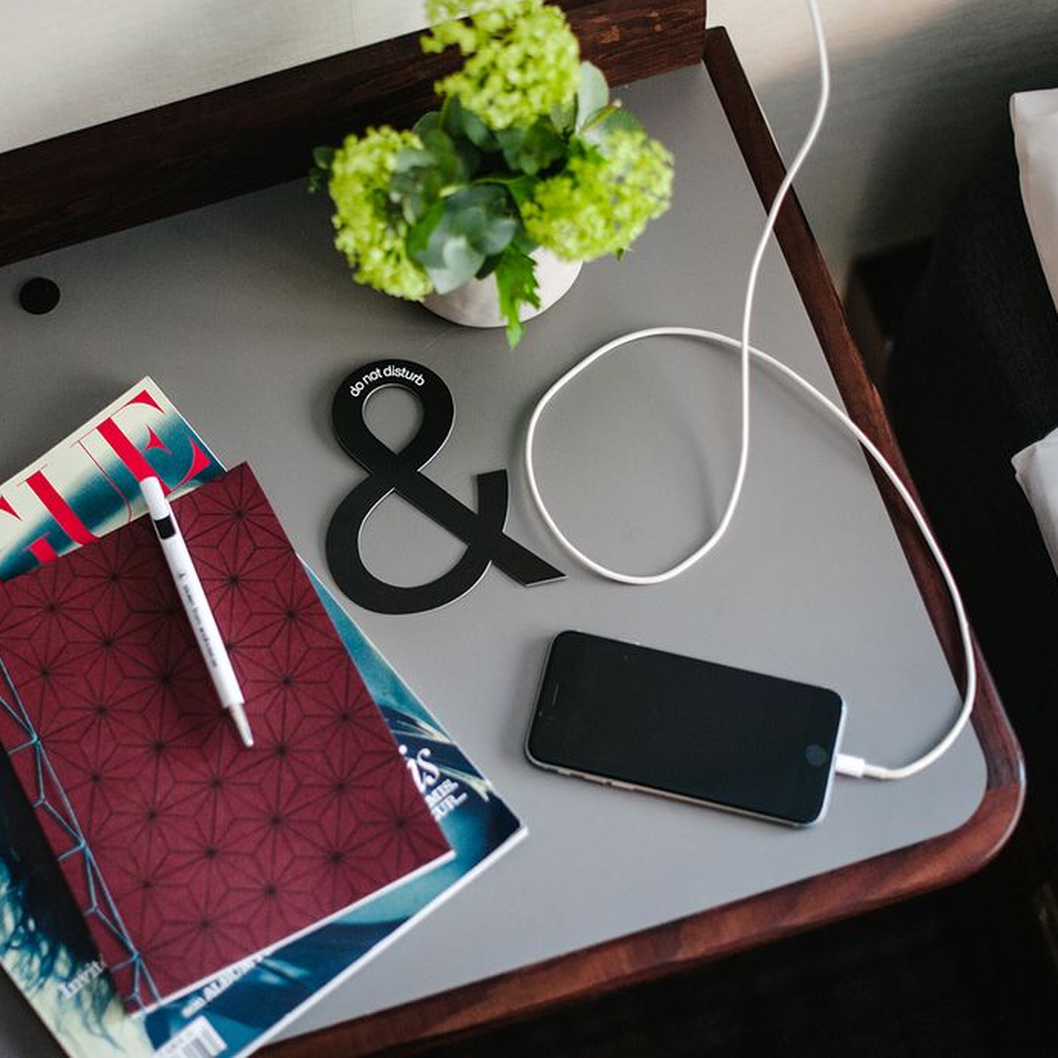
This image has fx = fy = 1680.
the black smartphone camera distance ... 29.9 in
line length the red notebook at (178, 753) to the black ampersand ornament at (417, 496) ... 6.6 in
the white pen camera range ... 30.2 in
